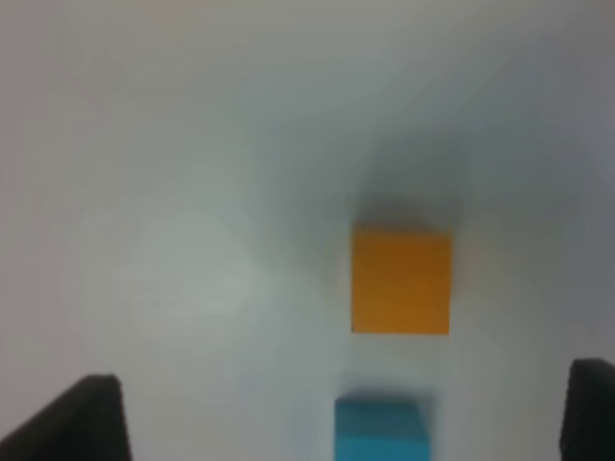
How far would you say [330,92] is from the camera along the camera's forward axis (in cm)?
29.3

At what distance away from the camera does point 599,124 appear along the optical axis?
0.959 ft

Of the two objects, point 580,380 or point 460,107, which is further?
point 460,107

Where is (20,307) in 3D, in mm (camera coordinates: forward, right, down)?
(306, -137, 37)

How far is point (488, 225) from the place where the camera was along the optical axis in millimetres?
298

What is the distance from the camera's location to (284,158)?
0.973 feet

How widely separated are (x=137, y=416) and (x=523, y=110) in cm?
23.4

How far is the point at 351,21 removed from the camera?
0.290 meters

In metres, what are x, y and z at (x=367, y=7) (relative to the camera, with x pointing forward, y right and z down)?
(0.289, 0.027, -0.101)

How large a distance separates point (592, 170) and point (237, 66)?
0.171 m

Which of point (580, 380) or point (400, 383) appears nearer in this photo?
point (580, 380)

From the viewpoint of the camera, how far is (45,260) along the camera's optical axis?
0.304 metres

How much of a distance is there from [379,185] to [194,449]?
157mm

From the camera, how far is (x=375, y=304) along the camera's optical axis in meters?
0.261

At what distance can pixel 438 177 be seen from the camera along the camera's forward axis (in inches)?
11.67

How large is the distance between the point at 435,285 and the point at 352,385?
0.255ft

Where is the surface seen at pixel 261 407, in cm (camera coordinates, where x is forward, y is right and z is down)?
(31.0, -2.3, 8.7)

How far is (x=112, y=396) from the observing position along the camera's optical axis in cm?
10.5

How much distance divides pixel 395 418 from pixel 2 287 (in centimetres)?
19.5

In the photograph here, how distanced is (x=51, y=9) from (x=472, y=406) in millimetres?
270
